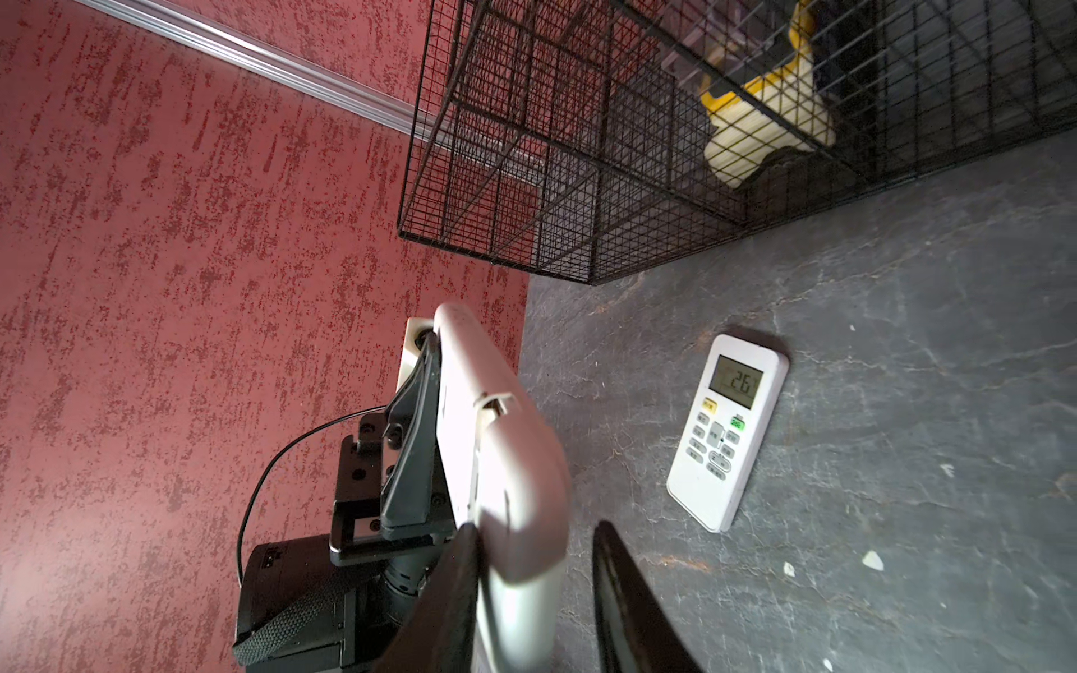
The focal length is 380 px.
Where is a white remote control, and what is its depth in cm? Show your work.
Pixel: (746, 370)
Edge pixels: (693, 516), (754, 344)
Size in the image = sqrt((754 - 693)^2 + (516 - 344)^2) = 182 px
Actual size ≈ 12.9 cm
Distance from the camera = focal length * actual size / size in the image = 380 * 12.9 / 182 = 26.9 cm
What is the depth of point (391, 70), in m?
0.593
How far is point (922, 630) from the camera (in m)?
0.183
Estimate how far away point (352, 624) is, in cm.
21.8
